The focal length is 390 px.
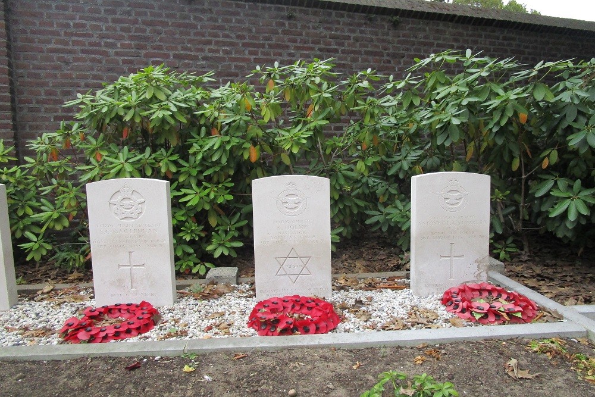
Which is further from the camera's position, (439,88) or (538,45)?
(538,45)

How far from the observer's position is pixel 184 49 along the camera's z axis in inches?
210

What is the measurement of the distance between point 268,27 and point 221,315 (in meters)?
4.18

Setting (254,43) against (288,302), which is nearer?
(288,302)

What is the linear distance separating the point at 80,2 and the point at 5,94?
1482mm

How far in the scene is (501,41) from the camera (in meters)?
6.38

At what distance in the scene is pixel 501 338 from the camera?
259cm

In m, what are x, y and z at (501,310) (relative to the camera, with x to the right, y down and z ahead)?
(1.52, 0.84, 2.90)

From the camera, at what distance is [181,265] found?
4.06 metres

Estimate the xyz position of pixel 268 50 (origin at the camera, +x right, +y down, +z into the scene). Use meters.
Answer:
(-0.41, -2.13, 5.60)

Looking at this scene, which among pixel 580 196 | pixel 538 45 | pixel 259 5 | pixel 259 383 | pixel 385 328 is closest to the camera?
pixel 259 383

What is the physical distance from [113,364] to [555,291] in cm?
366

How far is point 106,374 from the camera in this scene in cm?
225

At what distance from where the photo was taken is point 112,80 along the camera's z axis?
16.9 ft

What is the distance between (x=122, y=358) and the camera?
2.42 meters

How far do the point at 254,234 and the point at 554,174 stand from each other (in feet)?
10.1

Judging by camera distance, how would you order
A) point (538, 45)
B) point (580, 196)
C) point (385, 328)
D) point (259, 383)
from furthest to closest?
1. point (538, 45)
2. point (580, 196)
3. point (385, 328)
4. point (259, 383)

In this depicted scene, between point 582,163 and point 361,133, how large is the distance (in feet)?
7.08

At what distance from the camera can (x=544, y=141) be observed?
434 centimetres

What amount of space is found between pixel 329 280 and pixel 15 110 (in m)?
4.33

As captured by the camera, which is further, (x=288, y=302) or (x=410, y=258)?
(x=410, y=258)

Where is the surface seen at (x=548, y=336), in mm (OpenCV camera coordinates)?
(1671, 918, 2594)

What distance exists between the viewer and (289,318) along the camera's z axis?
279 centimetres
